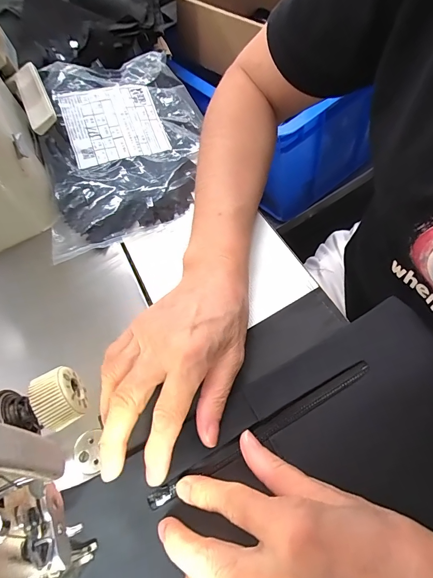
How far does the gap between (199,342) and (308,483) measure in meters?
0.10

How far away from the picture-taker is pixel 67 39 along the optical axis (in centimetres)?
43.5

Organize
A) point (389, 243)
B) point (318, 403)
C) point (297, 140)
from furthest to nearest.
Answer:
point (297, 140) > point (389, 243) > point (318, 403)

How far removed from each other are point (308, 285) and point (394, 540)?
0.521 ft

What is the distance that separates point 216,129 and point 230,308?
6.54 inches

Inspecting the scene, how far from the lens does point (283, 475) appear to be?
0.20m

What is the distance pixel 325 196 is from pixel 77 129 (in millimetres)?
442

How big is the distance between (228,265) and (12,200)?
0.21 metres

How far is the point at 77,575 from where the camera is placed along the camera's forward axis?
0.20m

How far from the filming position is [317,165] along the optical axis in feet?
1.79

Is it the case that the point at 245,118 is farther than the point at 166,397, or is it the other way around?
the point at 245,118

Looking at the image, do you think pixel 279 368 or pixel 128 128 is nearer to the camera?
pixel 279 368

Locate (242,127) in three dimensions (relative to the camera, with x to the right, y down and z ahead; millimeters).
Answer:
(22, -137, 290)

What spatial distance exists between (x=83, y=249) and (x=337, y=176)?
475 millimetres

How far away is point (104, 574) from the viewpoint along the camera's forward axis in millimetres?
201

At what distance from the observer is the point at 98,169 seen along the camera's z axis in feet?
1.07

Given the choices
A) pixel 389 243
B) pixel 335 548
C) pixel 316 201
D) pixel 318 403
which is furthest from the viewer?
pixel 316 201

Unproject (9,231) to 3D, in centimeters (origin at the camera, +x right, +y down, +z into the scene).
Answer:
(-19.2, -5.4, 32.9)

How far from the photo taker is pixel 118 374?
0.22 meters

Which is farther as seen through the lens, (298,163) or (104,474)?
(298,163)

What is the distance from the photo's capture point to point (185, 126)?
0.37 m

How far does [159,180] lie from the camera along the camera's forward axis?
0.33m

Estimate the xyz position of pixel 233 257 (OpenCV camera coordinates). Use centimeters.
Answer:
(1.3, -2.3, 25.0)
